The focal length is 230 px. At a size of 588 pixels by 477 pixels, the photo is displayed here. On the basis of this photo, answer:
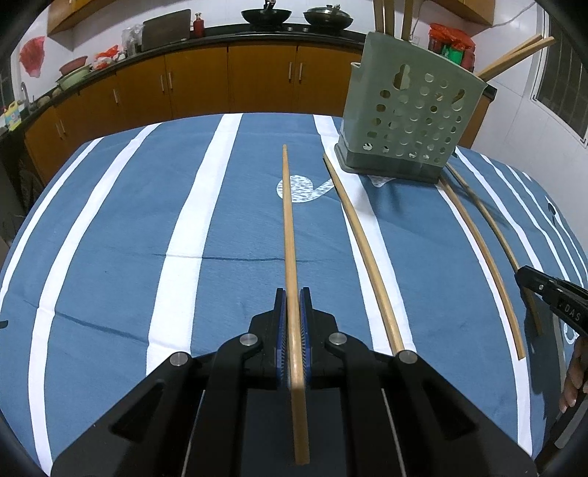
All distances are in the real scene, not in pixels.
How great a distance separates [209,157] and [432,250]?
0.232 m

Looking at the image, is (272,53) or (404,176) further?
(272,53)

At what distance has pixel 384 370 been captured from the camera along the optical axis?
0.066 metres

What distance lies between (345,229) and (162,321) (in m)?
0.142

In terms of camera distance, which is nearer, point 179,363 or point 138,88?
point 179,363

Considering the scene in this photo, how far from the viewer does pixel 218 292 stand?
12.9 cm

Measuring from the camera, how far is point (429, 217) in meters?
0.189

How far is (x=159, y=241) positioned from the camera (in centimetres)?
14.7

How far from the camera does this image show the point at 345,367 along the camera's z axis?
0.065 m

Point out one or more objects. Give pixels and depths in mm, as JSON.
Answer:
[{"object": "chopstick", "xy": [289, 220], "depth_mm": 158}, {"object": "green holder", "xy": [408, 114], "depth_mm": 165}, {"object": "striped cloth", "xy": [184, 206], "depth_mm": 172}]

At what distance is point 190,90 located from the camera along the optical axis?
1025mm

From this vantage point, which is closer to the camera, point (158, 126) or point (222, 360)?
point (222, 360)

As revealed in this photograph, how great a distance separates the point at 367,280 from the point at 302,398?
87mm

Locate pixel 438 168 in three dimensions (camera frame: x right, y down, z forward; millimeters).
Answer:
(169, -81, 216)

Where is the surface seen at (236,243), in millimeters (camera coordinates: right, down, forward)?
(-39, 4, 153)

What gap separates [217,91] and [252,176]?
4.064 ft

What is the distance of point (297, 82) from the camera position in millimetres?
1075

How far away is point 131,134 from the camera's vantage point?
0.257 m
